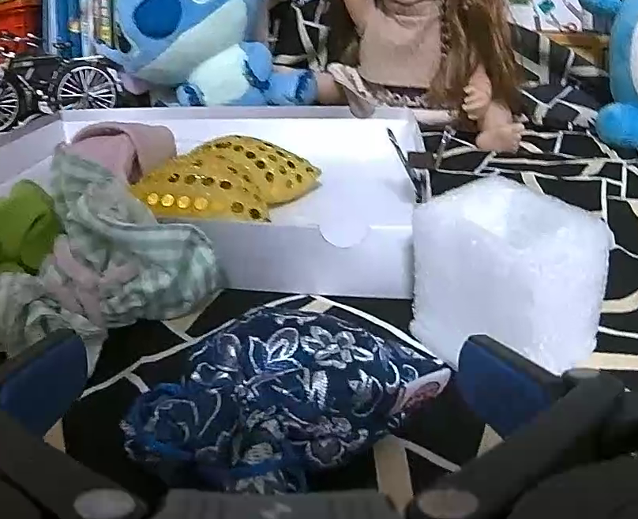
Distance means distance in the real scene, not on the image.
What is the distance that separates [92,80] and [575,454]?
61.3 cm

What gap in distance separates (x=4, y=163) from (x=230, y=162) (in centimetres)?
20.6

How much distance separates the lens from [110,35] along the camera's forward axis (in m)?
0.611

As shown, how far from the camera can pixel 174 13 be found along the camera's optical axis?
47.5 centimetres

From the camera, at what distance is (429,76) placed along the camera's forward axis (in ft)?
1.665

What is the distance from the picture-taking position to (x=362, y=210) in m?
0.336

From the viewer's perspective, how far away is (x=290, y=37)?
59.5cm

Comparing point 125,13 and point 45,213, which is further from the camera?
point 125,13

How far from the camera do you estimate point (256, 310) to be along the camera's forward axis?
23.7 centimetres

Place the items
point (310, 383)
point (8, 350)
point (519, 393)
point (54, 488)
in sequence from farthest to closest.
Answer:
1. point (8, 350)
2. point (310, 383)
3. point (519, 393)
4. point (54, 488)

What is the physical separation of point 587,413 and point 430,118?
17.66 inches

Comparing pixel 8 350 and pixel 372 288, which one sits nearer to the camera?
pixel 8 350

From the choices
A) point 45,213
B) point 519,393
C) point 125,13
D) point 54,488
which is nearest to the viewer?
point 54,488

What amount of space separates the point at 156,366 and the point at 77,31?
0.529 metres

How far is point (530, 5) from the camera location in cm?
56.7

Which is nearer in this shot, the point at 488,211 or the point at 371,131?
the point at 488,211

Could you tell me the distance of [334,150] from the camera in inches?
17.49

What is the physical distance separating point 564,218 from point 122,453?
0.164 meters

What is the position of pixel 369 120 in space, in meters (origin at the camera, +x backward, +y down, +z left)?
(-0.448, -0.107, -0.040)

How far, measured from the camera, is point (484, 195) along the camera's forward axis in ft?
0.698

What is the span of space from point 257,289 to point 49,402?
14.9 cm

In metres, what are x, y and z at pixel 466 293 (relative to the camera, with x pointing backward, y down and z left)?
(-0.200, 0.012, -0.051)

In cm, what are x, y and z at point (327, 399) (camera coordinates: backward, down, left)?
(-16.0, 3.9, -0.3)
